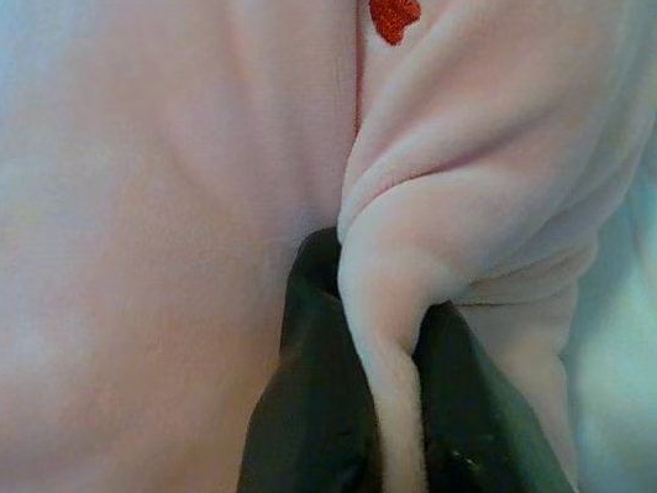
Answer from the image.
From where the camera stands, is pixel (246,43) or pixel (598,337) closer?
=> Pixel (246,43)
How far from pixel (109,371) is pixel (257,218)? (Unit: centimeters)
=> Roughly 3.6cm
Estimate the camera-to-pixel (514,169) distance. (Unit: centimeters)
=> Roughly 7.8cm
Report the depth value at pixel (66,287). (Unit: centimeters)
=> Roughly 8.4cm
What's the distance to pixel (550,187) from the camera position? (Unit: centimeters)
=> Roughly 8.1cm
